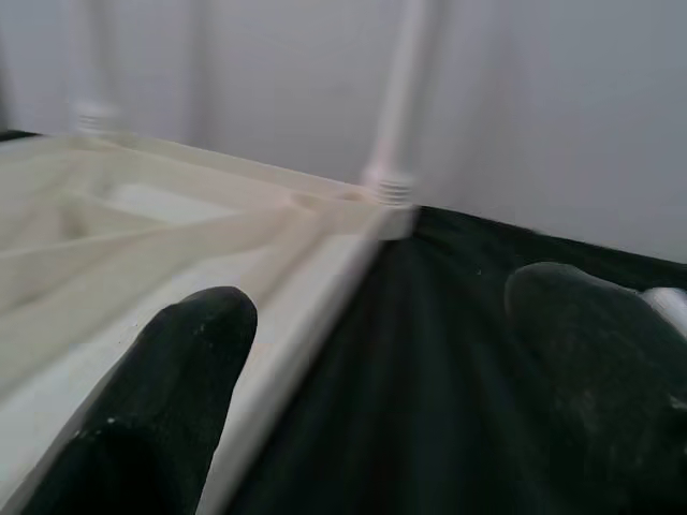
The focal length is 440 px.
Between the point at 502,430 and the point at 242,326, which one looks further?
the point at 502,430

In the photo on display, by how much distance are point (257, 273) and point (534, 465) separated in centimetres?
19.3

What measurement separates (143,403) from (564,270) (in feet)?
0.262

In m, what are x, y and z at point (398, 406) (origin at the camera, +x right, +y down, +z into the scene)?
(0.028, 0.078, 0.219)

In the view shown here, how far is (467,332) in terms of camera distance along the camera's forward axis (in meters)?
0.289

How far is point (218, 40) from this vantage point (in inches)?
20.40

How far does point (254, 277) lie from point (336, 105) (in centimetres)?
29.9

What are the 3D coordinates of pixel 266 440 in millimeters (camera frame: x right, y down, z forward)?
(-33, 80, 184)

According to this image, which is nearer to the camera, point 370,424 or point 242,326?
point 242,326

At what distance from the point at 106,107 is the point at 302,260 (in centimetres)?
30.0

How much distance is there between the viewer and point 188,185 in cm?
42.0

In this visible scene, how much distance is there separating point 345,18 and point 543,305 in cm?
47.2

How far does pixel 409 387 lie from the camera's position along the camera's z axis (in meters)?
0.233

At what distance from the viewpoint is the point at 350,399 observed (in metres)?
0.219

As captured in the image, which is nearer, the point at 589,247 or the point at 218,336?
the point at 218,336

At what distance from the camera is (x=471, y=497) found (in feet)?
0.579

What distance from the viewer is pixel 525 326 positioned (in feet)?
0.291

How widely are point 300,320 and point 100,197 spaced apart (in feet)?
0.806

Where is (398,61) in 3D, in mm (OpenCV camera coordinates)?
(42, -145, 333)

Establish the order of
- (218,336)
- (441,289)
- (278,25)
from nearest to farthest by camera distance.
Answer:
(218,336)
(441,289)
(278,25)

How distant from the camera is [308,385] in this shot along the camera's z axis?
22.1 centimetres

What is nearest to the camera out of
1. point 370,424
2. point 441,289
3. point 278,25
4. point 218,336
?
point 218,336

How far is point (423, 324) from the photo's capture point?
0.958ft
